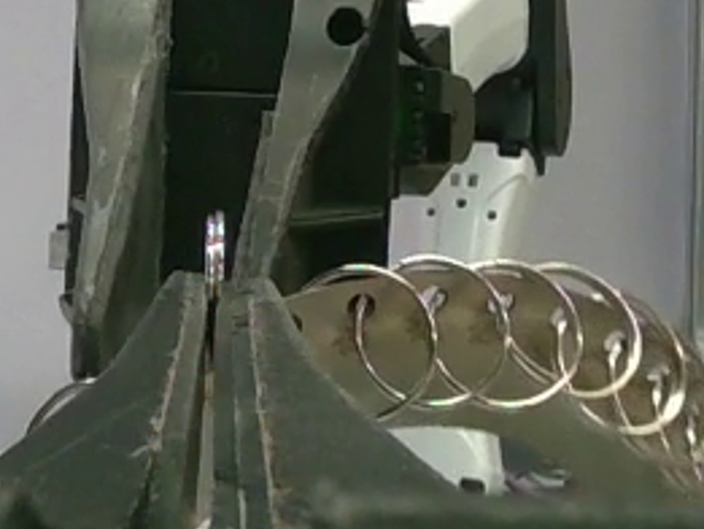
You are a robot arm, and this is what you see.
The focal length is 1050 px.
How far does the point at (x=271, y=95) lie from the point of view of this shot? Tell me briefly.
0.229 meters, roughly.

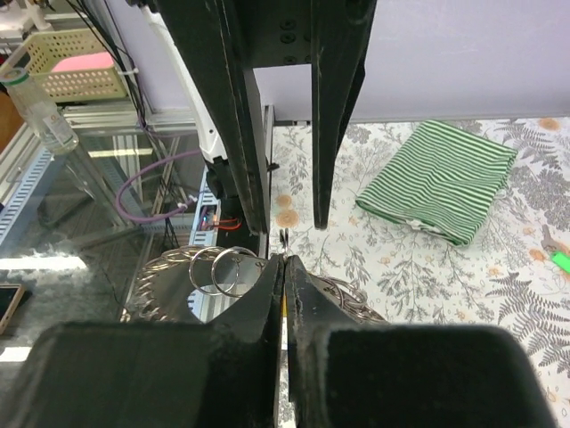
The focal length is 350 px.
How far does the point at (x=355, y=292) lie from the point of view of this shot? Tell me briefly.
0.505 meters, roughly.

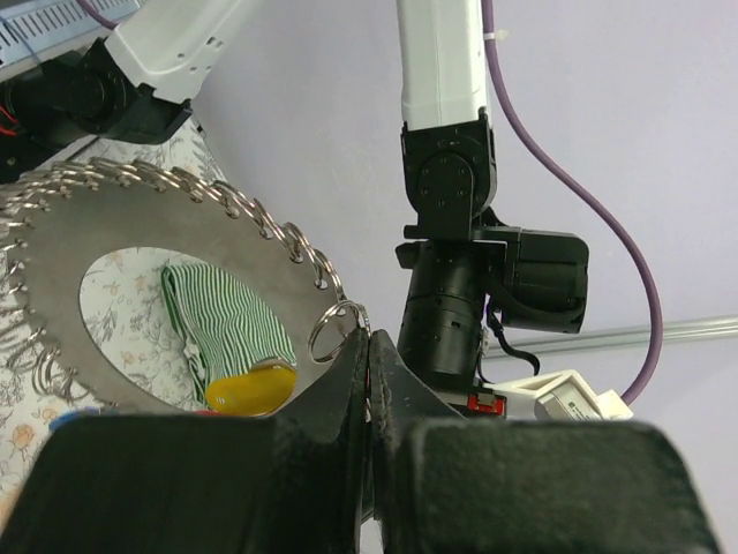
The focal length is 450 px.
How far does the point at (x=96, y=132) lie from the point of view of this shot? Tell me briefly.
0.377 meters, roughly.

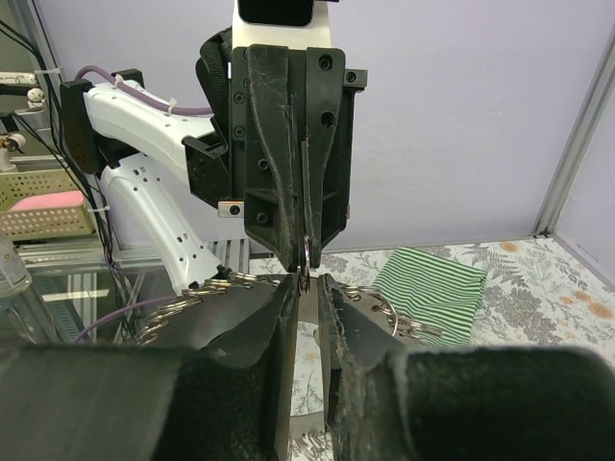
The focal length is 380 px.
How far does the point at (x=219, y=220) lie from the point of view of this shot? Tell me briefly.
0.830 meters, roughly.

